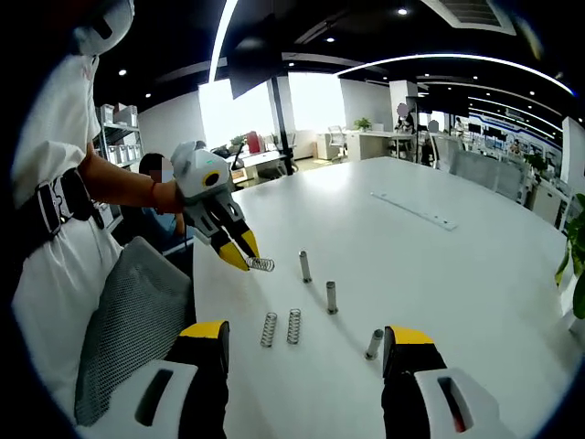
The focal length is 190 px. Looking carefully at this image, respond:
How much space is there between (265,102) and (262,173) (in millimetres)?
2307

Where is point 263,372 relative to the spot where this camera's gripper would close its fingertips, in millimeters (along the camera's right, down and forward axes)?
(-50, 112, 68)

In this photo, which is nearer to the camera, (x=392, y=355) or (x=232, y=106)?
(x=392, y=355)

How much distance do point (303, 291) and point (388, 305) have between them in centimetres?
13.9

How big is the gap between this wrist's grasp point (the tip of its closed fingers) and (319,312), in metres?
0.154

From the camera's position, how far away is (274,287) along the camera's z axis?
12.66 inches

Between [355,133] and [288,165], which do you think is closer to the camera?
[288,165]

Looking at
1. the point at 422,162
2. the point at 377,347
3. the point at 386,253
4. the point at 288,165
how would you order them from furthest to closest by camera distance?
the point at 422,162
the point at 288,165
the point at 386,253
the point at 377,347

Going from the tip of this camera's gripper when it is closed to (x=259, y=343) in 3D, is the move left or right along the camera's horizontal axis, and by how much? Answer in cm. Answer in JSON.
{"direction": "left", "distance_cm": 6.1}

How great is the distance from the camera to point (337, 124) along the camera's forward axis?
4570 mm

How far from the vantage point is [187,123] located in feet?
10.327

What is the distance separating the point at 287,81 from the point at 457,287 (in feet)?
16.869

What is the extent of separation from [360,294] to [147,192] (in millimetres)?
387

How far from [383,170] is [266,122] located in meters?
3.918

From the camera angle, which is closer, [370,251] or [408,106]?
[370,251]

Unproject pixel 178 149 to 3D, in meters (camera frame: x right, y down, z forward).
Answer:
(-0.160, -0.110, 0.199)

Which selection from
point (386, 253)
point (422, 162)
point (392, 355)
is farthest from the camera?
point (422, 162)

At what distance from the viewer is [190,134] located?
3286 millimetres

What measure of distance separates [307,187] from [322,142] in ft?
14.062

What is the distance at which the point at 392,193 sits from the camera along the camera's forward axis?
602 mm

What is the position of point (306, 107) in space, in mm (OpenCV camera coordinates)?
(143, -3145, 4108)

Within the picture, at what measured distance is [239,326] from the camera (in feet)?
0.848

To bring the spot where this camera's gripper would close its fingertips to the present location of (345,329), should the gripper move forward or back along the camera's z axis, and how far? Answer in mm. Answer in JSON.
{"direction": "forward", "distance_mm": 110}

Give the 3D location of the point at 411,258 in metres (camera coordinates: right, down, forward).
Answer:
(0.215, 0.048, 0.330)

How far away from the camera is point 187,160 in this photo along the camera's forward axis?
0.208 meters

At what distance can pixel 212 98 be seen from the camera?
3.113 metres

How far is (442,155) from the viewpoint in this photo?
1.452 metres
